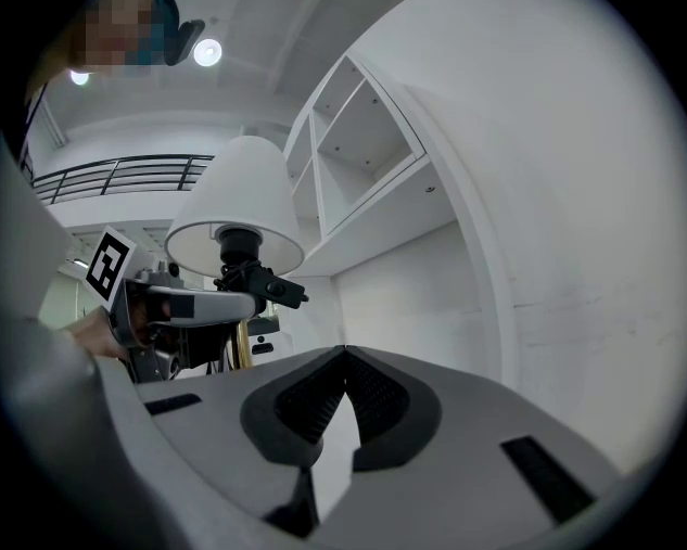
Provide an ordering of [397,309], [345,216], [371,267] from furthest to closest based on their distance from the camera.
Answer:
[371,267] → [397,309] → [345,216]

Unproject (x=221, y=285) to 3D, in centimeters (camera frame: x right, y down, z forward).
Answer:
(-12.2, 1.1, 14.3)

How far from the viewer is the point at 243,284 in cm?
14.5

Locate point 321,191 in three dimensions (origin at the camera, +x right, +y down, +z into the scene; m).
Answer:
(-0.059, -0.224, 0.409)

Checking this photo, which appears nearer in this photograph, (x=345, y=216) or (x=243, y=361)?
(x=243, y=361)

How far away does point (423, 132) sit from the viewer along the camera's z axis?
160 millimetres

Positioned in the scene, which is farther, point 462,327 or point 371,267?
point 371,267

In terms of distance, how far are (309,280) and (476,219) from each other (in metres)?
0.722

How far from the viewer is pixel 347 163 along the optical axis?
493mm

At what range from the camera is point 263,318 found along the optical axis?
129.2 centimetres

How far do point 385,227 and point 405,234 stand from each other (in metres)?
0.093

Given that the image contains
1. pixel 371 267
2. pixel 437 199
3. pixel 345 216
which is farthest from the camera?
pixel 371 267

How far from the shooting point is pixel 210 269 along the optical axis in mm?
200

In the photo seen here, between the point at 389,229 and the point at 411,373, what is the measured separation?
331mm

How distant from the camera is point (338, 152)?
0.452 m

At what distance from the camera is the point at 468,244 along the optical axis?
0.462 feet

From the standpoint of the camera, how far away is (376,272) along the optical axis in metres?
0.607

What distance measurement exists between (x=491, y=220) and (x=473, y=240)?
259 mm

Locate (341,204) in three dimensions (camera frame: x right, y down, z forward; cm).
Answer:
(-0.6, -19.6, 43.3)

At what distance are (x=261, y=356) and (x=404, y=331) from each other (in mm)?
1156

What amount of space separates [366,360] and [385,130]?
22.50 inches

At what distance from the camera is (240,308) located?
0.127 metres

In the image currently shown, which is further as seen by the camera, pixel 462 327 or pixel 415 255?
pixel 415 255
